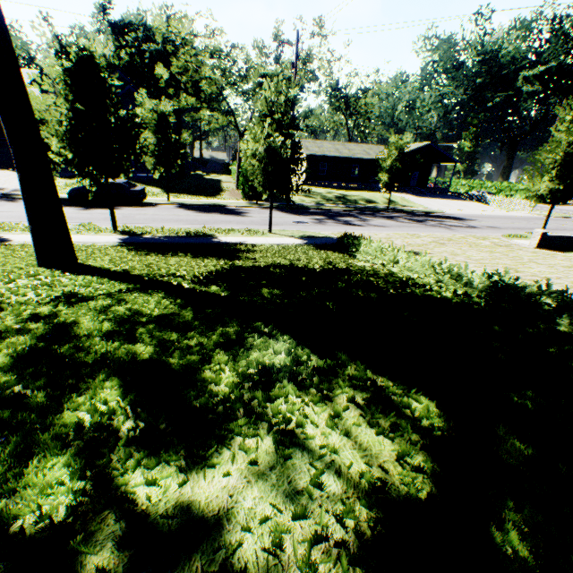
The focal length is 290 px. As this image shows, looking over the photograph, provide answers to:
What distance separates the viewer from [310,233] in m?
14.9

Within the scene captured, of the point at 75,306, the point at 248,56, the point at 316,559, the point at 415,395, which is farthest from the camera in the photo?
the point at 248,56

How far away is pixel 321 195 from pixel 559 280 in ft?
85.0

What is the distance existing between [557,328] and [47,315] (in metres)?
7.36

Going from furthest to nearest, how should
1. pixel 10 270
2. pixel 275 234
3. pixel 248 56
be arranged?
pixel 248 56, pixel 275 234, pixel 10 270

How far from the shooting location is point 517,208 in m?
34.6

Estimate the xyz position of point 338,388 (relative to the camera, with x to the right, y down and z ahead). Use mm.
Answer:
(507, 983, 2771)

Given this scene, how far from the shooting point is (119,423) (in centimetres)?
217

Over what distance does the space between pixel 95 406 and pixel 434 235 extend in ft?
59.3

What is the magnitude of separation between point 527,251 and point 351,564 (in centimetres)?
1705

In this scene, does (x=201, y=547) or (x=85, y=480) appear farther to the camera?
(x=85, y=480)

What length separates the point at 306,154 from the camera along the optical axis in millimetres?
39062

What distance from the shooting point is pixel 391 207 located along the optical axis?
28.9 m

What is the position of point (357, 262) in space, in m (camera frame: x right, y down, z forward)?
(2.32, -0.77, 9.34)

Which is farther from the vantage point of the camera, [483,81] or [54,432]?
[483,81]

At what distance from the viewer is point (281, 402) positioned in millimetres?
2488

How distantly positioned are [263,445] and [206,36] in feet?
83.0

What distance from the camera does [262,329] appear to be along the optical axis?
3840mm

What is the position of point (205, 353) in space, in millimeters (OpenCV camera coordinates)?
(-898, 739, 3174)

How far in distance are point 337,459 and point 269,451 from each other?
481 mm

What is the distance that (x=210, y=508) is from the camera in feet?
5.55

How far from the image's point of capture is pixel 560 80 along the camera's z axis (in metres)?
60.9

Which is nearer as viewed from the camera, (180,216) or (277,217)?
(180,216)
